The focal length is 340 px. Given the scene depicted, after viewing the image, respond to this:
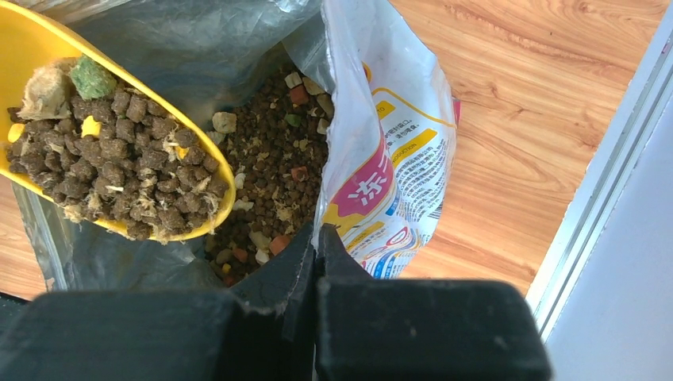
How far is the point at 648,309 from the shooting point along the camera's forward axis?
374 millimetres

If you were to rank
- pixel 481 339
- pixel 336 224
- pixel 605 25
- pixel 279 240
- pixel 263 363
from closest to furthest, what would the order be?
pixel 481 339 → pixel 263 363 → pixel 336 224 → pixel 279 240 → pixel 605 25

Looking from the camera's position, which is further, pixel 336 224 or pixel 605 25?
pixel 605 25

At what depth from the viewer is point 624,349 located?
38.7 cm

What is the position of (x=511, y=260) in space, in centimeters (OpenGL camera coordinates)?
(22.1, -8.9, -41.9)

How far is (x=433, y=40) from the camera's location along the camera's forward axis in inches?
14.76

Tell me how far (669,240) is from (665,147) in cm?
12.0

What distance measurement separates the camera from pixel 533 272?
42.1 cm

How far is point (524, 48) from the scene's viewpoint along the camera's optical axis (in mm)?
375

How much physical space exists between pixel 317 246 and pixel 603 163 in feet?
1.458

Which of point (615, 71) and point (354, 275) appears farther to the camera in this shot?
point (615, 71)

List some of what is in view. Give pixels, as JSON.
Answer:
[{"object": "pet food", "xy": [120, 170]}]

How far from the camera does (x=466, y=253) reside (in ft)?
1.372

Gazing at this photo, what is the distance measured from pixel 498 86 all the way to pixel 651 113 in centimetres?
20.3

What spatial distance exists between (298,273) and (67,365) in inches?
2.45

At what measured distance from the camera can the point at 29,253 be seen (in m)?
0.428

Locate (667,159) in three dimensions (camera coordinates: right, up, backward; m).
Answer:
(0.403, 0.036, -0.407)

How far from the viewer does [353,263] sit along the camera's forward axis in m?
0.097
